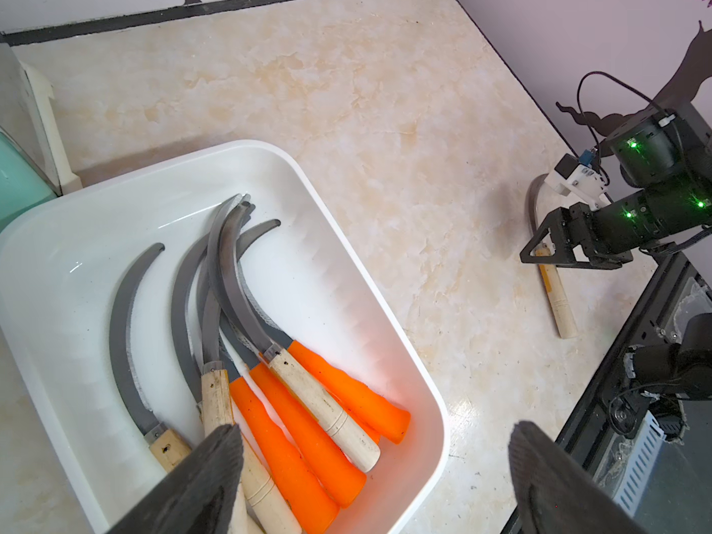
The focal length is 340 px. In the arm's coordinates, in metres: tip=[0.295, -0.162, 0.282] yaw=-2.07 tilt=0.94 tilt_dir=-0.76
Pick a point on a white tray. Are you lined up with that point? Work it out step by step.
White tray: pixel (60, 257)
Spot straight below the gripper: (281, 422)
Gap right in the picture: about -0.195 m
Gap up in the picture: about 0.119 m
Picture right, in the arm's axes = (cos(yaw), sin(yaw)) = (cos(-2.07), sin(-2.07)) = (-0.479, -0.878)
Picture up, in the arm's axes = (-sin(yaw), cos(yaw)) = (0.878, -0.479)
Move = gap right * picture right + gap up * picture up = -0.195 * (-0.479, -0.878) + 0.119 * (0.878, -0.479) = (0.198, 0.114) m
New position = tip + move = (0.295, -0.162) + (0.198, 0.114) = (0.493, -0.048) m
Length of the move = sqrt(0.198^2 + 0.114^2) = 0.228 m
Lined up (within 0.02 m)? 0.228 >= 0.02, so no
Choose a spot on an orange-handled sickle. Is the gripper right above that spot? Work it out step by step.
Orange-handled sickle: pixel (313, 507)
Spot straight below the gripper: (281, 422)
Gap right in the picture: about 0.033 m
Gap up in the picture: about -0.062 m
Picture right, in the arm's axes = (cos(yaw), sin(yaw)) = (cos(-2.07), sin(-2.07)) = (-0.479, -0.878)
Picture up, in the arm's axes = (-sin(yaw), cos(yaw)) = (0.878, -0.479)
Move = gap right * picture right + gap up * picture up = 0.033 * (-0.479, -0.878) + (-0.062) * (0.878, -0.479) = (-0.070, 0.001) m
New position = tip + move = (0.295, -0.162) + (-0.070, 0.001) = (0.225, -0.161) m
Length of the move = sqrt((-0.070)^2 + 0.001^2) = 0.070 m
Lined up (within 0.02 m)? 0.070 >= 0.02, so no
